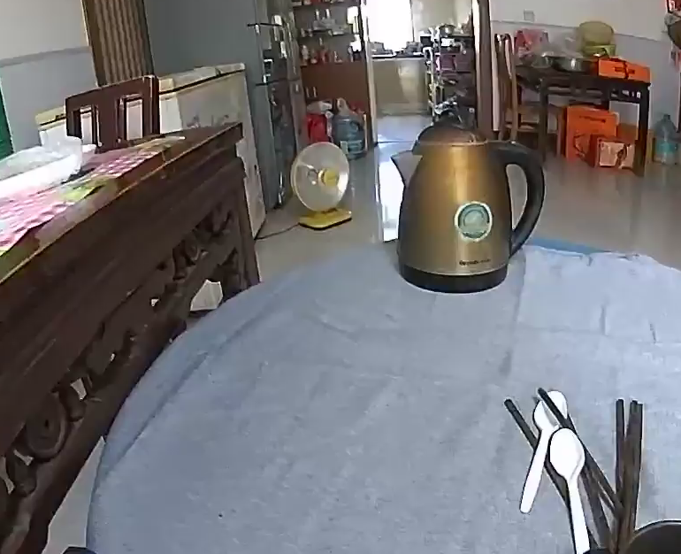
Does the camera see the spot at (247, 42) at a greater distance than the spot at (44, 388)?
yep

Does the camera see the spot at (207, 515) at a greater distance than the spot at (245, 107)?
nope

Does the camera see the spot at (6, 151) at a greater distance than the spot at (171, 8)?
nope

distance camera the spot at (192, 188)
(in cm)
76.1cm

